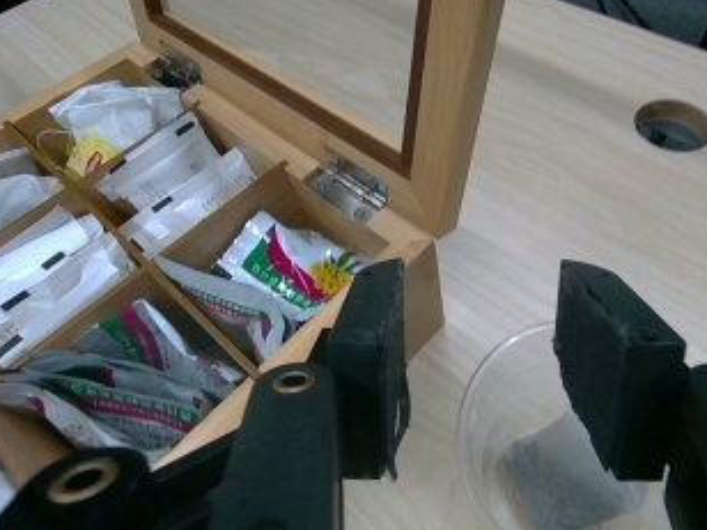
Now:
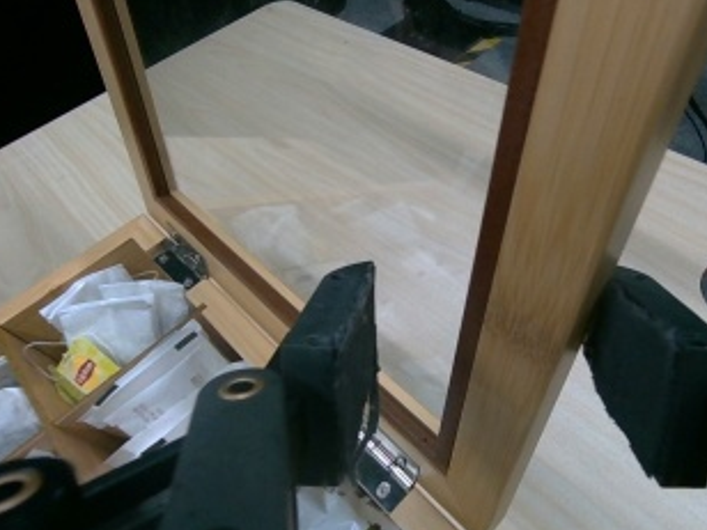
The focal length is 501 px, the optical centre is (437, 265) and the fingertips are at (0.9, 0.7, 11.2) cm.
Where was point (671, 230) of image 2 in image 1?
[611, 80]
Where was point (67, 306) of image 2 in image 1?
[74, 105]
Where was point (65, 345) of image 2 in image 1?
[74, 138]
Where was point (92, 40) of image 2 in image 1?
out of view
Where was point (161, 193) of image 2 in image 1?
[155, 13]
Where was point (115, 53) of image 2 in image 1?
out of view
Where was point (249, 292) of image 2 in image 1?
[242, 82]
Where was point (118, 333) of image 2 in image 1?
[121, 132]
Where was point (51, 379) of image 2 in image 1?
[64, 167]
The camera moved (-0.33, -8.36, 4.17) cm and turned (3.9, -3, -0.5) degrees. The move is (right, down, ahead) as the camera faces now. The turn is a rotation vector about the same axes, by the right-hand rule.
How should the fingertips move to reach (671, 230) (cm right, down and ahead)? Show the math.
In image 1: (611, 80)
Lens distortion: small
With the camera's turn undone = (611, 80) rotated by (-3.9, 3, 0.5) degrees = (638, 116)
Disparity in y = 116 - 230 = -114 px
Pixels from centre = 116 - 265 = -149 px
Depth = (focal length * move down - pixels from centre * move ahead) / disparity = (501 * (-8.36) - (-149) * 4.17) / (-114) = (-4188.36 - (-621.33)) / (-114) = -3567.03 / (-114) = 31.3 cm
Right of the camera = (x - centre x) * depth / focal length = (671 - 437) * 31.3 / 501 = 14.6 cm
Down from the camera = (y - centre y) * depth / focal length = (230 - 265) * 31.3 / 501 = -2.2 cm
Offset = (right, down, depth) - fingertips = (14.6, -2.2, 31.3) - (0.9, 0.7, 11.2) = (13.7, -2.9, 20.1) cm
Between the fingers? no
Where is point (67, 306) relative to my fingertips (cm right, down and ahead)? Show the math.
In image 1: (74, 105)
Lens distortion: small
With the camera's turn undone = (74, 105) rotated by (-3.9, 3, 0.5) degrees = (120, 144)
Disparity in y = 144 - 306 = -162 px
Pixels from centre = 144 - 265 = -121 px
Depth = (focal length * move down - pixels from centre * move ahead) / disparity = (501 * (-8.36) - (-121) * 4.17) / (-162) = (-4188.36 - (-504.57)) / (-162) = -3683.79 / (-162) = 22.7 cm
Right of the camera = (x - centre x) * depth / focal length = (67 - 437) * 22.7 / 501 = -16.8 cm
Down from the camera = (y - centre y) * depth / focal length = (306 - 265) * 22.7 / 501 = 1.9 cm
Offset = (right, down, depth) - fingertips = (-16.8, 1.9, 22.7) - (0.9, 0.7, 11.2) = (-17.7, 1.2, 11.5) cm
Between the fingers? no
